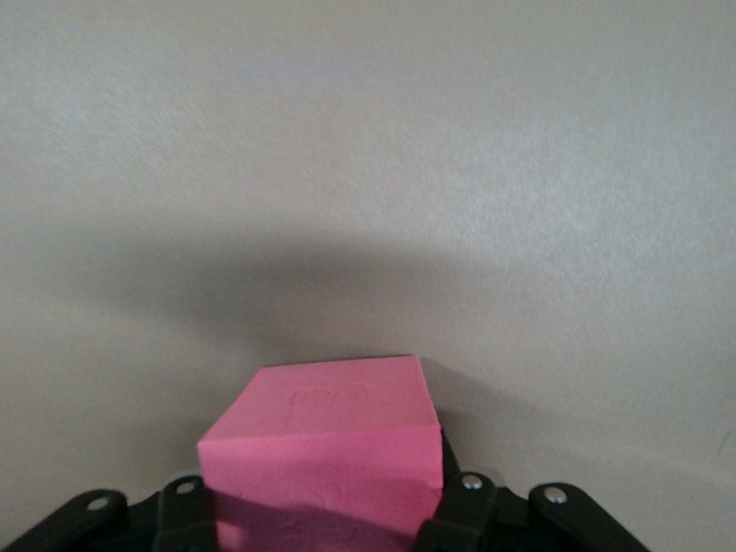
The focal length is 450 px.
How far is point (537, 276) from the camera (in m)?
0.15
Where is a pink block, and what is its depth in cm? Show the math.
Location: (323, 459)
Endpoints: (202, 469), (440, 450)
Apparent size = √((440 - 202)² + (469 - 450)²) = 239 px
Actual size ≈ 5.7 cm
Depth = focal length × actual size / apparent size = 450 × 5.7 / 239 = 10.7 cm
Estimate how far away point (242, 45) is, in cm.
16.0
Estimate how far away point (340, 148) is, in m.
0.16
